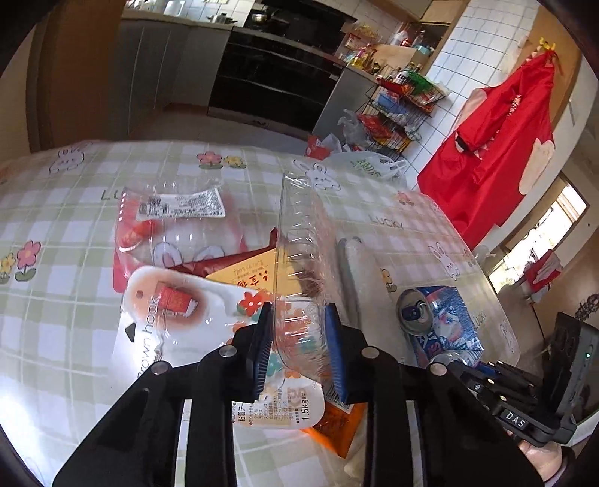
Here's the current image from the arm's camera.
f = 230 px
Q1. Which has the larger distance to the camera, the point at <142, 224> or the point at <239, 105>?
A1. the point at <239, 105>

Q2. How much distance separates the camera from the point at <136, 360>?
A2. roughly 11.6 cm

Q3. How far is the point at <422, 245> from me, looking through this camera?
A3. roughly 41.7 cm

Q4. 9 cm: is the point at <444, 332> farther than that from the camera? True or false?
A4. true

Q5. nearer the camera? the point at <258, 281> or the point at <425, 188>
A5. the point at <258, 281>

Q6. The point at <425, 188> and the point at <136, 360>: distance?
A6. roughly 112.6 cm

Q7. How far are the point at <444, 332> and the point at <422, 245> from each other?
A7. roughly 26.8 cm

